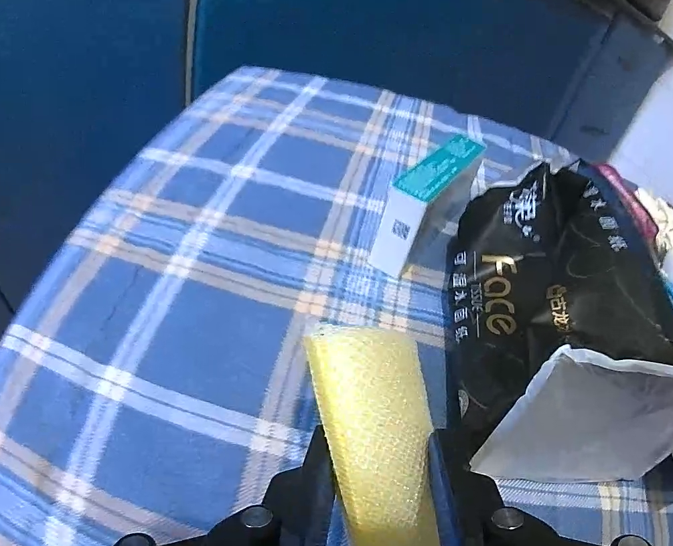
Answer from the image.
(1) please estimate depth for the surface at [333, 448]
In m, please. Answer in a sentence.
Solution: The surface at [333, 448] is at a depth of 0.097 m.
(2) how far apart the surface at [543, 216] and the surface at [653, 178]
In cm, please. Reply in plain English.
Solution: Straight-line distance, the surface at [543, 216] to the surface at [653, 178]: 123.4 cm.
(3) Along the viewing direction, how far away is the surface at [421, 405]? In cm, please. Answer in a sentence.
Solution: The surface at [421, 405] sits 10.8 cm from the camera.
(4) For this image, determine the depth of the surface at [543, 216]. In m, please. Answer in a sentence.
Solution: The camera is separated from the surface at [543, 216] by 0.173 m.
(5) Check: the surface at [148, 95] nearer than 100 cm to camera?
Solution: Yes
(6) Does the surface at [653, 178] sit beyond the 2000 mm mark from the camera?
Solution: No
